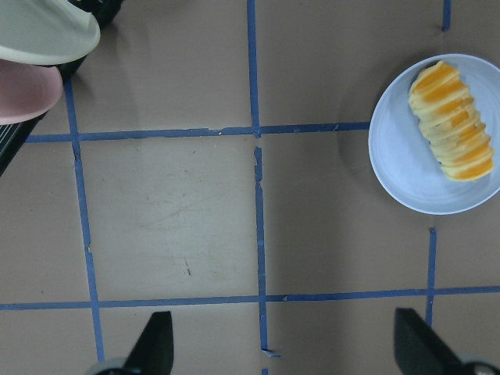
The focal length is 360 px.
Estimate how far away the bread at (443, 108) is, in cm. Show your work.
Real span ≈ 15.0 cm
Edges: (425, 69), (477, 179)
Span in pixels = √((477 − 425)² + (179 − 69)²) = 122 px
Depth = focal length × real span ÷ span in pixels = 360 × 15.0 ÷ 122 = 44.3 cm
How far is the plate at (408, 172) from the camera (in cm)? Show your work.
Real span ≈ 19.9 cm
Edges: (434, 56), (434, 213)
Span in pixels = 213 − 56 = 157 px
Depth = focal length × real span ÷ span in pixels = 360 × 19.9 ÷ 157 = 45.6 cm
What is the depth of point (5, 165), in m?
0.482
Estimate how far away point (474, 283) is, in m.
0.519
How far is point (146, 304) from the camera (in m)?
0.523
